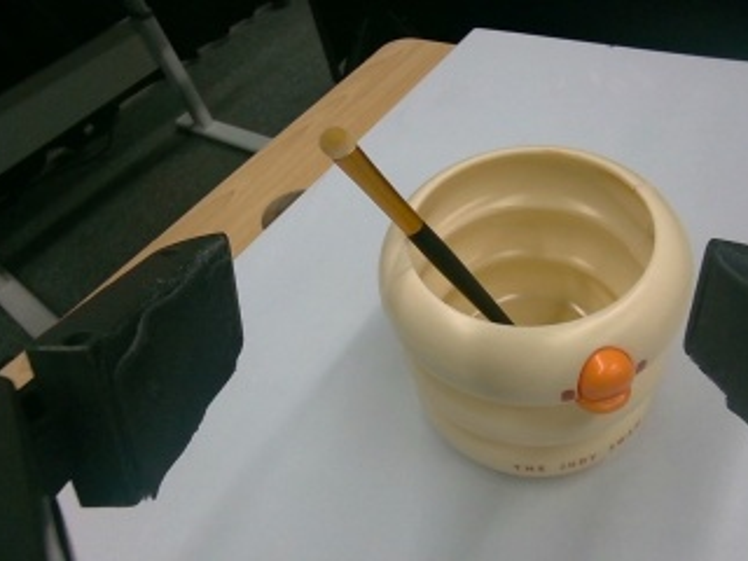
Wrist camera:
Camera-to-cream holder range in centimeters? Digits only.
21.5
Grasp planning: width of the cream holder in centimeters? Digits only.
9.2
